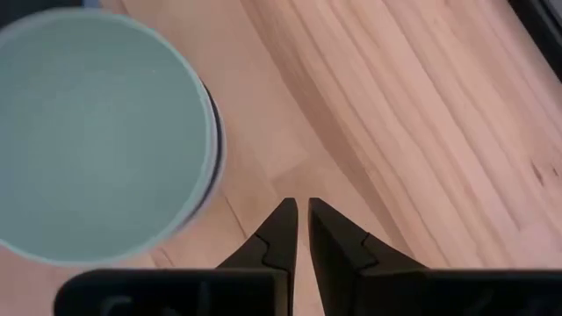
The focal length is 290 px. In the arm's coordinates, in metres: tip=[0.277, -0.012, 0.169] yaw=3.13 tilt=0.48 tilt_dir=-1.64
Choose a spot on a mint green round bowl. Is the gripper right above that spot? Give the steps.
Mint green round bowl: at (110, 150)
Where the gripper would land: (284, 200)
Error right in the picture ~ -0.115 m
Error up in the picture ~ 0.034 m
Picture right, in the arm's axes = (cos(yaw), sin(yaw)) = (cos(3.13), sin(3.13)) = (-1.000, 0.012)
Picture up, in the arm's axes = (-sin(yaw), cos(yaw)) = (-0.012, -1.000)
Move = error right * picture right + error up * picture up = -0.115 * (-1.000, 0.012) + 0.034 * (-0.012, -1.000) = (0.115, -0.035) m
Goal = tip + move = (0.277, -0.012) + (0.115, -0.035) = (0.392, -0.047) m
Distance to move = sqrt(0.115**2 + (-0.035)**2) = 0.120 m
Lined up (within 0.02 m)? 0.120 >= 0.02, so no
